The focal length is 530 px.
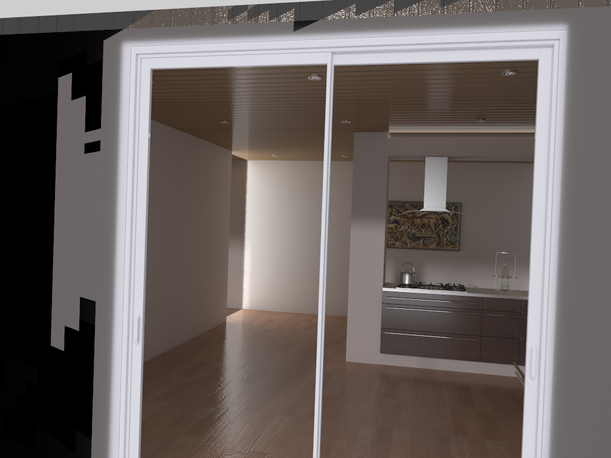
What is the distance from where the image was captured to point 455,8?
2.63 metres

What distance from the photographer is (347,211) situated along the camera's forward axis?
9185 mm

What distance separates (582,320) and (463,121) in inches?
127

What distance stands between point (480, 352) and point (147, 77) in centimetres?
457

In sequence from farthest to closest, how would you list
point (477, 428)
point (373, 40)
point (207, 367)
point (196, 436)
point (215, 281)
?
point (215, 281) > point (207, 367) > point (477, 428) > point (196, 436) > point (373, 40)

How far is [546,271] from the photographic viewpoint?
2.57 meters

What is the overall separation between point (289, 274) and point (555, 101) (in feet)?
23.5

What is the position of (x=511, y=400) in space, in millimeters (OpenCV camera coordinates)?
(1959, 1635, 5043)

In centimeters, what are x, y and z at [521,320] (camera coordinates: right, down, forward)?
(235, 100, 575)

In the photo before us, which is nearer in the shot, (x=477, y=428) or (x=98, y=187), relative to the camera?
(x=98, y=187)

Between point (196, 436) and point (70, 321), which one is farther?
point (196, 436)

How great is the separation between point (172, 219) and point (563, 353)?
192 inches

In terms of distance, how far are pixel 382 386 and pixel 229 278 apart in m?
4.89

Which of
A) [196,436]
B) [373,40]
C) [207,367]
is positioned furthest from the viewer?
[207,367]

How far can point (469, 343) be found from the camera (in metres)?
5.87

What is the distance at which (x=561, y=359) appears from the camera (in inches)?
100

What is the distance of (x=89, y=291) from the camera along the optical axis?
3083 mm

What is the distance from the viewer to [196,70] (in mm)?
3816

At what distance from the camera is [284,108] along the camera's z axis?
501 cm

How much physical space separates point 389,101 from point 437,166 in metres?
1.73

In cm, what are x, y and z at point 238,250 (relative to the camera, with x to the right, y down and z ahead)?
(-121, 40, 961)

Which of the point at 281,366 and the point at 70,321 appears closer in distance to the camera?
the point at 70,321

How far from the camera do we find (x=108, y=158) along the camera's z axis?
305 cm
